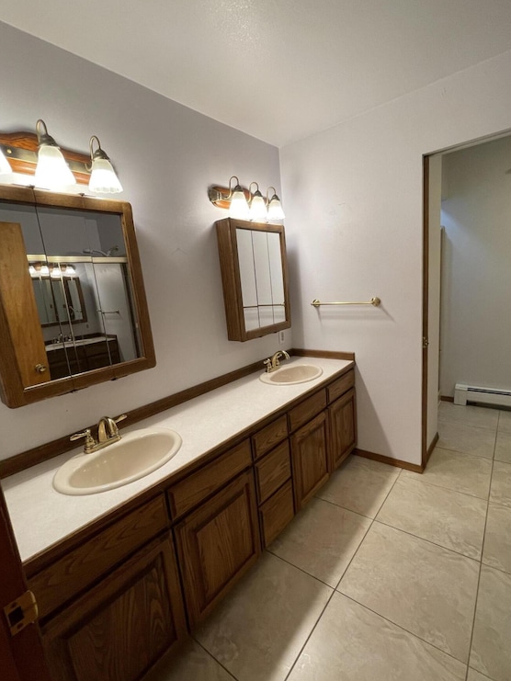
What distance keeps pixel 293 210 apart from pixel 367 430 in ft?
5.80

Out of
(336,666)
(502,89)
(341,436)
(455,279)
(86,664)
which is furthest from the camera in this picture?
(455,279)

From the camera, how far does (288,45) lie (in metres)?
1.34

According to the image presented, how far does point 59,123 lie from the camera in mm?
1230

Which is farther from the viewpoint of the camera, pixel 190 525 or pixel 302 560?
pixel 302 560

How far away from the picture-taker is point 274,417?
1485 millimetres

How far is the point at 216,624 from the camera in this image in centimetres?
128

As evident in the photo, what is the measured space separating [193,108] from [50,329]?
1433 mm

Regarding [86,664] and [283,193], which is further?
[283,193]

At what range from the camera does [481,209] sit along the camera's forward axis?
9.10 ft

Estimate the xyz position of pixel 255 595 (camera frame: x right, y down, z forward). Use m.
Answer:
(0.00, 1.19, 1.38)

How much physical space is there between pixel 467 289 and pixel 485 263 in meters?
0.27

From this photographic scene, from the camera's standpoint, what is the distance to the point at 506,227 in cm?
267

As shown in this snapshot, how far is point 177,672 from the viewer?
3.70ft

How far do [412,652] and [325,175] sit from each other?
2535 millimetres

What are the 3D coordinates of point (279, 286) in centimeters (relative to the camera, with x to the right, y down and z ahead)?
(18, -40, 224)

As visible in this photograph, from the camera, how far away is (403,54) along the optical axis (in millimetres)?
1452

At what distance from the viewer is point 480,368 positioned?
2.99 meters

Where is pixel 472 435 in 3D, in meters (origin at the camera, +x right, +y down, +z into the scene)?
(1.81, 0.79, 2.50)

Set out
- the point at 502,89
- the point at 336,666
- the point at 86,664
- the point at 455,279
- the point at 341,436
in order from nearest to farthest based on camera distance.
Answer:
the point at 86,664 < the point at 336,666 < the point at 502,89 < the point at 341,436 < the point at 455,279

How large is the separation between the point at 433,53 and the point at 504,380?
2.73 meters

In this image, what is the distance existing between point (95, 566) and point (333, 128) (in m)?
2.58

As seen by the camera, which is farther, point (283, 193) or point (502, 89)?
point (283, 193)
